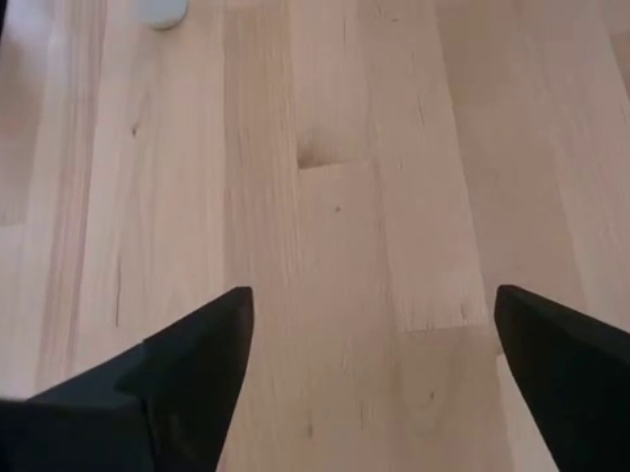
the spot at pixel (19,293) z-depth = 0.277 m.
excess range of the spot at pixel (137,282) relative to the spot at pixel (595,131) = 0.038 m.
distance between the spot at pixel (137,282) and the spot at pixel (210,134) = 0.102 m.
real distance the spot at pixel (229,230) to the spot at pixel (595,131) = 0.211 m.
